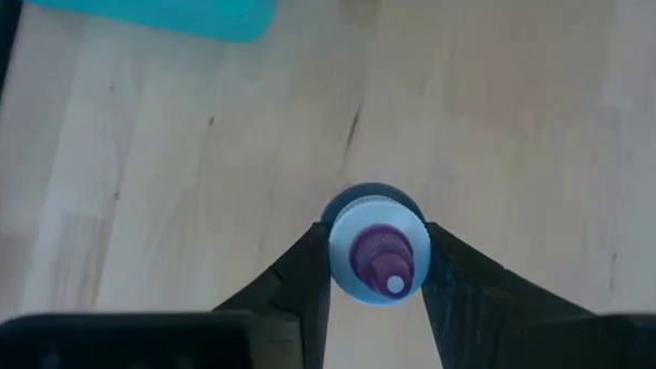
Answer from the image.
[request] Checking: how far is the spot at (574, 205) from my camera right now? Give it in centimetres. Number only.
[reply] 20.5
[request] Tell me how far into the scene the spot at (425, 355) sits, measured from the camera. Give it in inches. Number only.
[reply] 8.0
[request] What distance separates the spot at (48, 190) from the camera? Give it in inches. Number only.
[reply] 8.8
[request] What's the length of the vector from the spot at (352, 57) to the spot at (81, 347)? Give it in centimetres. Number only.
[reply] 21.0
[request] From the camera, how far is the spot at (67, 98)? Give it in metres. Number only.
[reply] 0.227
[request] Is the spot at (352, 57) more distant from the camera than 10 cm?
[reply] Yes.
